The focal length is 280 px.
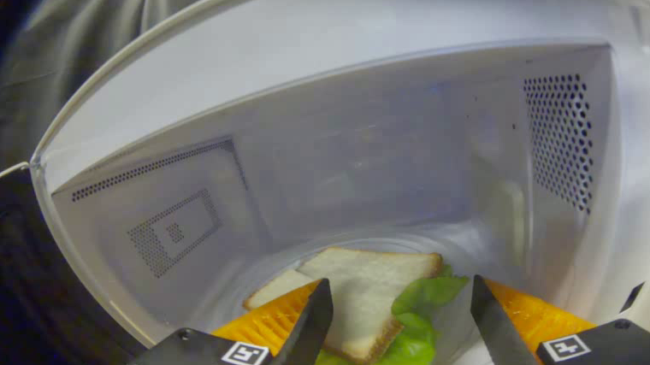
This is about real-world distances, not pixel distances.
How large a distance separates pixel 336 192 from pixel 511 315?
11.62 inches

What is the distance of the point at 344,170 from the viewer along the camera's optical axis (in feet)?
1.131

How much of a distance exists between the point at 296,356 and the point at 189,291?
192mm

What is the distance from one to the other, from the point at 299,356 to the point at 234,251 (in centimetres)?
26.1

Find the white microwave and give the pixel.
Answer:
(379,26)

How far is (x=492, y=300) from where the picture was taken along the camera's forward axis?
90 mm

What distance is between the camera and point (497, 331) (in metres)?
0.074

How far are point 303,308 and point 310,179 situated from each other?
261 millimetres

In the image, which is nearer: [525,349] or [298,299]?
[525,349]

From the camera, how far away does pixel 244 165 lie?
366 mm

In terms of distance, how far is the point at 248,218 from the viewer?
0.363 metres

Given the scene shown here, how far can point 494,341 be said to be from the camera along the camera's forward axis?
0.073 m

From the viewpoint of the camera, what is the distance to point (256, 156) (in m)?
0.362

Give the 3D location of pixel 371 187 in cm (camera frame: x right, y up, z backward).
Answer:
(5.9, -0.8, -34.5)

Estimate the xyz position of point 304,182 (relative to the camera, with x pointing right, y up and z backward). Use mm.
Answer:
(-27, 0, -362)

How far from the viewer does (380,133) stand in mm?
315
